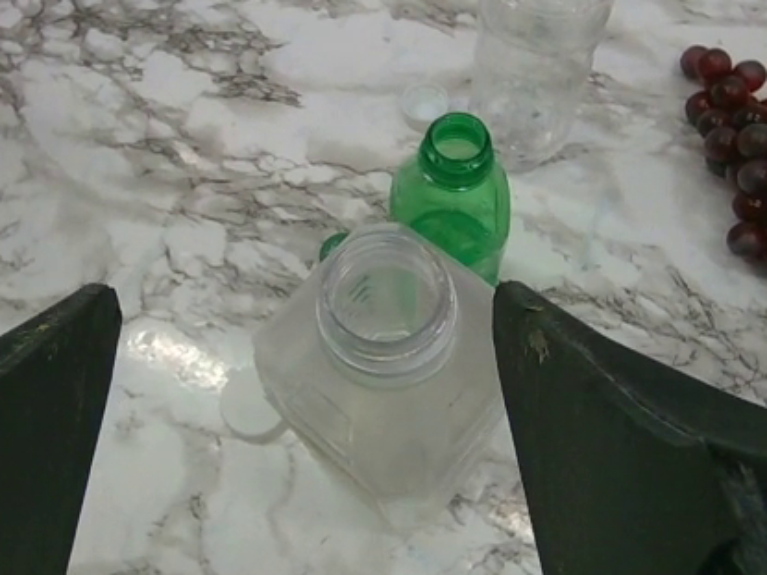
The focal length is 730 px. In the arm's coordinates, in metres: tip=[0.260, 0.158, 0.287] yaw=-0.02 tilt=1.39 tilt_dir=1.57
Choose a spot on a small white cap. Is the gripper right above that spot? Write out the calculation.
Small white cap: at (250, 416)
Where the gripper would land: (369, 493)
Offset right in the image: about -0.066 m
Offset up in the image: about 0.041 m
Image right, in the arm's axes = (cos(yaw), sin(yaw)) = (cos(-0.02), sin(-0.02)) = (1.000, -0.020)
Image up, in the arm's axes = (-sin(yaw), cos(yaw)) = (0.020, 1.000)
Move = offset right * image right + offset up * image up = -0.066 * (1.000, -0.020) + 0.041 * (0.020, 1.000) = (-0.065, 0.042) m
Goal = tip + move = (0.260, 0.158) + (-0.065, 0.042) = (0.195, 0.200) m
Length of the move = sqrt((-0.065)^2 + 0.042^2) = 0.077 m
Lined up (within 0.02 m)? 0.077 >= 0.02, so no
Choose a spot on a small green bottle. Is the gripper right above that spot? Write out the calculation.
Small green bottle: at (451, 195)
Where the gripper would land: (369, 493)
Offset right in the image: about 0.045 m
Offset up in the image: about 0.099 m
Image right, in the arm's axes = (cos(yaw), sin(yaw)) = (cos(-0.02), sin(-0.02)) = (1.000, -0.020)
Image up, in the arm's axes = (-sin(yaw), cos(yaw)) = (0.020, 1.000)
Move = offset right * image right + offset up * image up = 0.045 * (1.000, -0.020) + 0.099 * (0.020, 1.000) = (0.047, 0.098) m
Goal = tip + move = (0.260, 0.158) + (0.047, 0.098) = (0.307, 0.256) m
Length of the move = sqrt(0.047^2 + 0.098^2) = 0.109 m
Lined up (within 0.02 m)? 0.109 >= 0.02, so no
